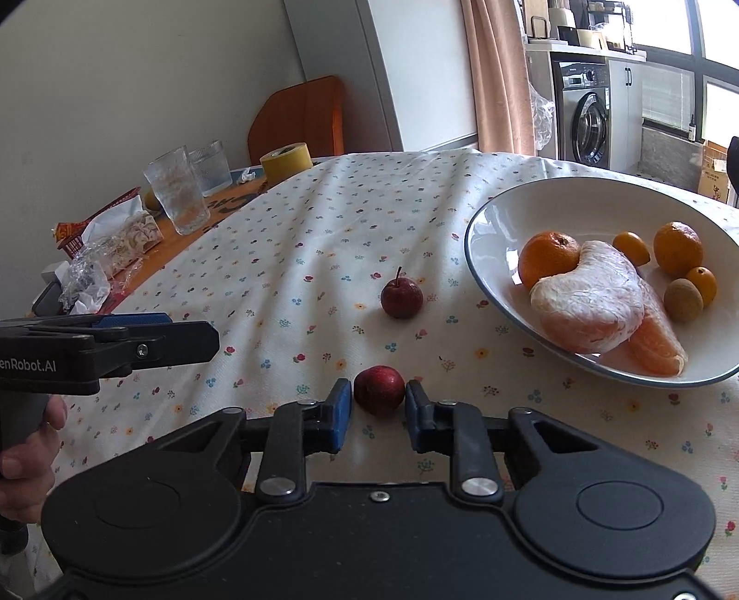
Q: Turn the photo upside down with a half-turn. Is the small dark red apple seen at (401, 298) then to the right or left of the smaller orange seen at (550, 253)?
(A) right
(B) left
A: (A) right
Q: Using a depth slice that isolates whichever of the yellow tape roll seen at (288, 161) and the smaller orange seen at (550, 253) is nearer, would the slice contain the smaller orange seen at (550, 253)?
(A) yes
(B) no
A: (A) yes
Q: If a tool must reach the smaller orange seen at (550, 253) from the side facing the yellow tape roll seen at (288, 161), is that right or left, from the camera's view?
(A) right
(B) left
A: (B) left
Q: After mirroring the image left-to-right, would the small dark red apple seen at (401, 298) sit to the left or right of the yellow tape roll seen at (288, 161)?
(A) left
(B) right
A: (A) left
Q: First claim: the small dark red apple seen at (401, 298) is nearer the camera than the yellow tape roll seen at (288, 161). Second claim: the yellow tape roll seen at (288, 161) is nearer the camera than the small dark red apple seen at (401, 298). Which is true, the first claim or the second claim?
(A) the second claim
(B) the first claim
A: (B) the first claim
